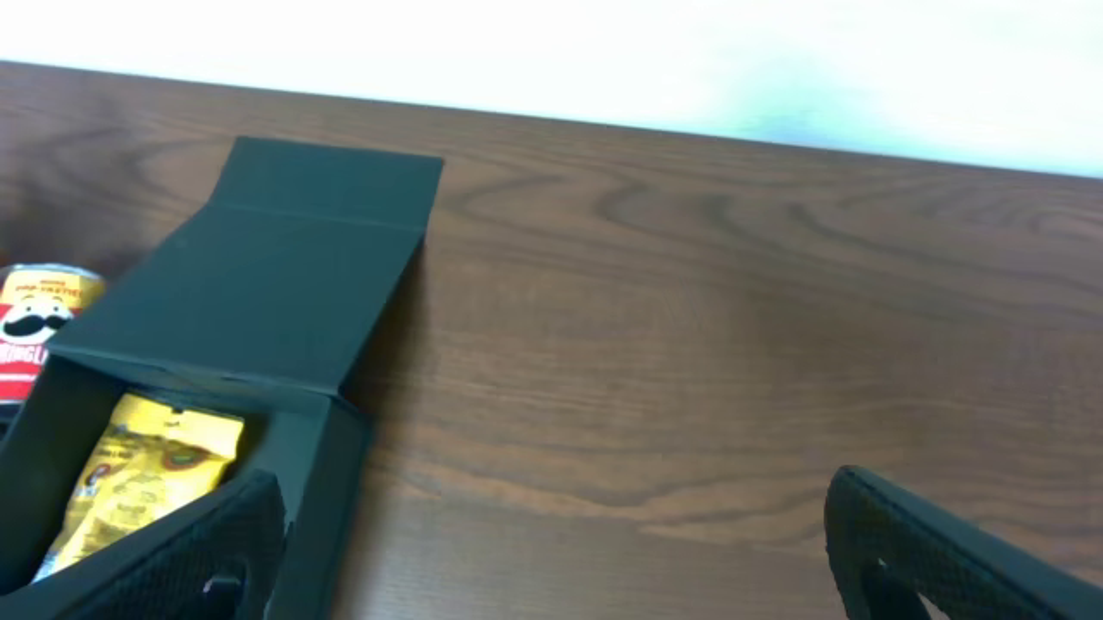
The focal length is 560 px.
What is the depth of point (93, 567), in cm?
6.6
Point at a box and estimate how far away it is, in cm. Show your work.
Position in the image: (228, 329)
Edge pixels: (58, 335), (363, 413)
Size in the image = sqrt((363 - 58)**2 + (413 - 335)**2) = 315 px
Real size ~ 20.8 cm
Depth = focal length * real size / size in the image = 560 * 20.8 / 315 = 37.0 cm
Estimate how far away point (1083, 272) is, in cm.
46.3
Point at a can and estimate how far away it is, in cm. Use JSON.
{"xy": [52, 291], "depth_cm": 39.7}
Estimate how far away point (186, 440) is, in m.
0.394
